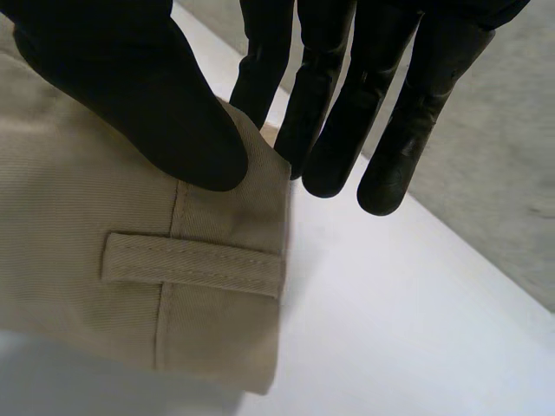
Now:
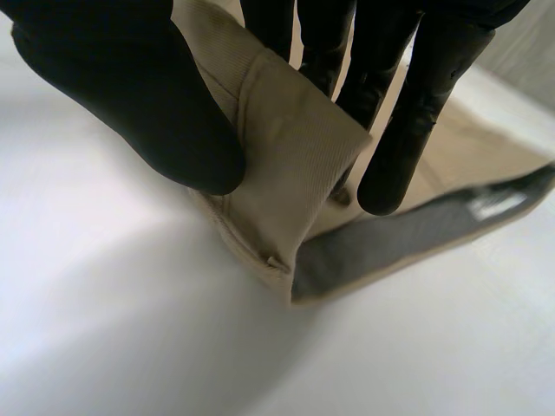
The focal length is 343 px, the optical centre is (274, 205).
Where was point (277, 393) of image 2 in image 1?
out of view
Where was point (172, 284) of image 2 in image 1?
out of view
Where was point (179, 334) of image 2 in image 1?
out of view
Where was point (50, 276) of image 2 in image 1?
out of view
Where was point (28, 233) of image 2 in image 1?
out of view
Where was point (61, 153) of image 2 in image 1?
out of view
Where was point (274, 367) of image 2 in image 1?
out of view
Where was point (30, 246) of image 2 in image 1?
out of view
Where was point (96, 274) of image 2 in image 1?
out of view
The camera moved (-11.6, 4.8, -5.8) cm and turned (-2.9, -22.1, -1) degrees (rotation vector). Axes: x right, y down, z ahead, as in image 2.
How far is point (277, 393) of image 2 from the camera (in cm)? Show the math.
Same point in image 1: out of view, so can't triangulate
Depth: about 16.3 cm
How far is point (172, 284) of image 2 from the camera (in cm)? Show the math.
Same point in image 1: out of view, so can't triangulate
Depth: about 19.1 cm
